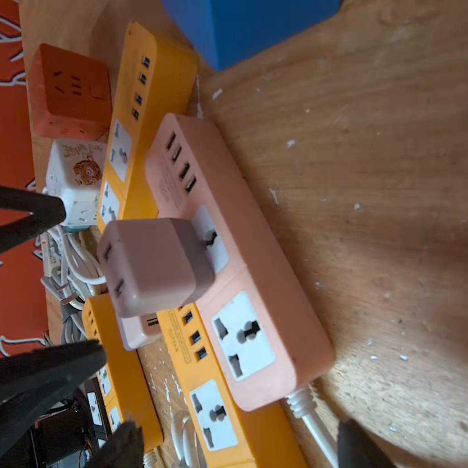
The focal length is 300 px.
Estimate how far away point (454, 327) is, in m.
0.109
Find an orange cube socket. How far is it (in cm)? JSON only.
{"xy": [67, 80], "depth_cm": 28.1}
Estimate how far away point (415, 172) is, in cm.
11.3
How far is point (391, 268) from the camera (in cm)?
12.3
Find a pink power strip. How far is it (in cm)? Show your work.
Pixel: (268, 339)
Opposite edges: (177, 115), (291, 393)
Span in the image = sqrt((291 - 177)^2 + (393 - 115)^2) = 300 px
Real span: about 14.9 cm
Depth = focal length * real span / span in the image = 300 * 14.9 / 300 = 14.9 cm
